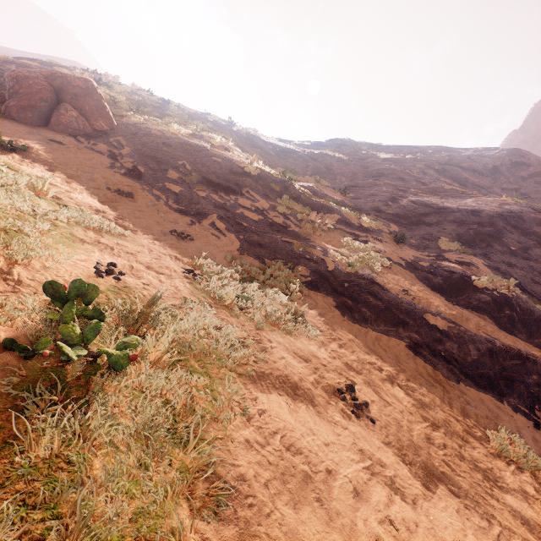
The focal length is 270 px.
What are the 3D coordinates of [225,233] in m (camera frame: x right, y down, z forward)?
(-1.42, -1.16, 8.51)

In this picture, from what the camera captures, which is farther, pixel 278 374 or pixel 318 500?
pixel 278 374

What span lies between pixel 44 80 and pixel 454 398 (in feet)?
55.3

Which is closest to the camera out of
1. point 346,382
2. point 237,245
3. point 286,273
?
point 346,382

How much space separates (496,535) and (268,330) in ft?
10.7

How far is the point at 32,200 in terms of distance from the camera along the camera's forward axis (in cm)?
478

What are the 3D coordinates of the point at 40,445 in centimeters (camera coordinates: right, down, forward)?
(-122, 93, 144)

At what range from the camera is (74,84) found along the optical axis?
11312 millimetres

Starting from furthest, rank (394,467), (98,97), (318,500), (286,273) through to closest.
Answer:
(98,97) > (286,273) > (394,467) > (318,500)

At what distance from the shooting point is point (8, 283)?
8.49 ft

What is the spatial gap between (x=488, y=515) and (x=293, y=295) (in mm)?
4516

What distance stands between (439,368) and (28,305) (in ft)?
23.5

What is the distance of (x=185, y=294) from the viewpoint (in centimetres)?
434

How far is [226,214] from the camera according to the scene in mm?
9414

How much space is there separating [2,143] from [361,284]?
1029cm

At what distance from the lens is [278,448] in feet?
7.35

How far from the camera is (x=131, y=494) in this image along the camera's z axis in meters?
1.46

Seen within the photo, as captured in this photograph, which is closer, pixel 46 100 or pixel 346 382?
pixel 346 382

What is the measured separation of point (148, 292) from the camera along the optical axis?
3.72m

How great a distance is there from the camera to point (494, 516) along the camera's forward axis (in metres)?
2.78

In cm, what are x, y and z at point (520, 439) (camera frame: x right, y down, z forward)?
(426, 287, 461)

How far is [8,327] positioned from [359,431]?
3493 millimetres
